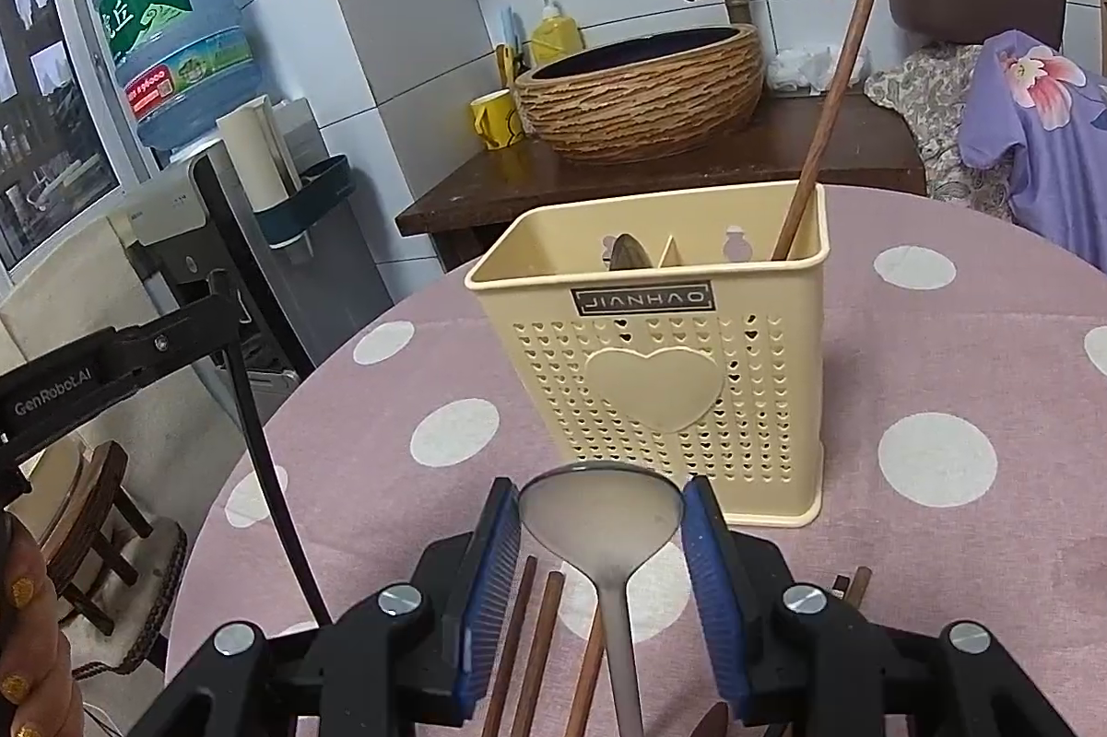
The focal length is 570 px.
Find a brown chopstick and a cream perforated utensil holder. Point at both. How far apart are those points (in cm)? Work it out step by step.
Brown chopstick: at (524, 712), depth: about 21.8 cm
Cream perforated utensil holder: at (683, 367), depth: about 21.8 cm
Difference across the image: about 17.2 cm
Depth difference = 21.8 - 21.8 = 0.0 cm
Total distance = sqrt(difference across the image^2 + depth difference^2) = sqrt(17.2^2 + 0.0^2) = 17.2 cm
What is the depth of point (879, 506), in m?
0.259
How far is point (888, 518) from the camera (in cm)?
25.2
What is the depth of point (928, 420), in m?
0.291
